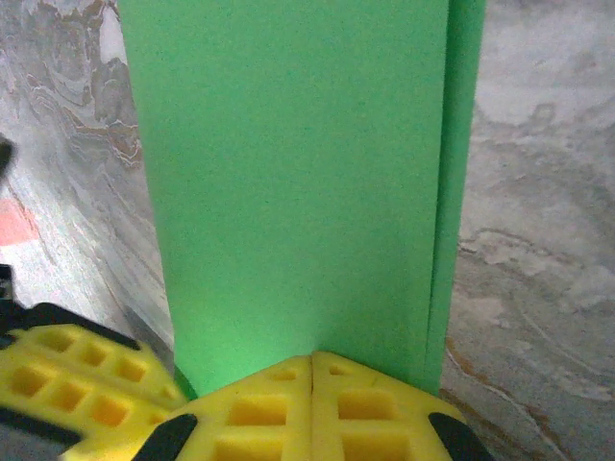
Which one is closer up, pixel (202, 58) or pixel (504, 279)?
pixel (504, 279)
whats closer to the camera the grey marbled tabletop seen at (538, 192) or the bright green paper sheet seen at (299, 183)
the grey marbled tabletop
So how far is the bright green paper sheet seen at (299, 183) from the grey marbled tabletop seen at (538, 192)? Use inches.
1.8 in
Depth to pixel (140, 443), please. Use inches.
4.2 in
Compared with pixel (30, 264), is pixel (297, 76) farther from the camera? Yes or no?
no
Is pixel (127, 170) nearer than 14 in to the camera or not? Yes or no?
yes
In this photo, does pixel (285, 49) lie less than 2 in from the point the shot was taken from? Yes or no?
no
